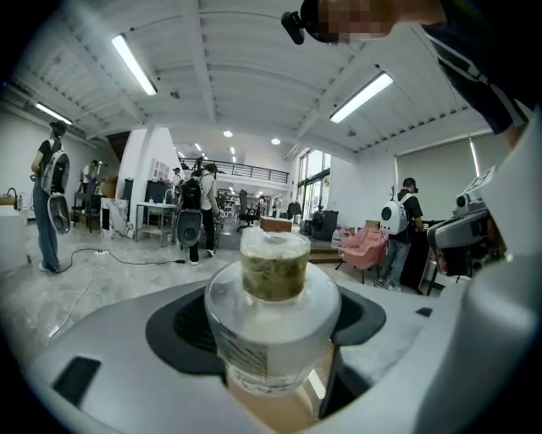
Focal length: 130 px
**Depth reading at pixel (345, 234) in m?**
Roughly 2.78 metres.

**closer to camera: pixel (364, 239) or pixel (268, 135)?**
Pixel (364, 239).

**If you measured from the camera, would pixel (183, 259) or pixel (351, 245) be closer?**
Pixel (183, 259).

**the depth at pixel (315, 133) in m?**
Roughly 2.75 metres.

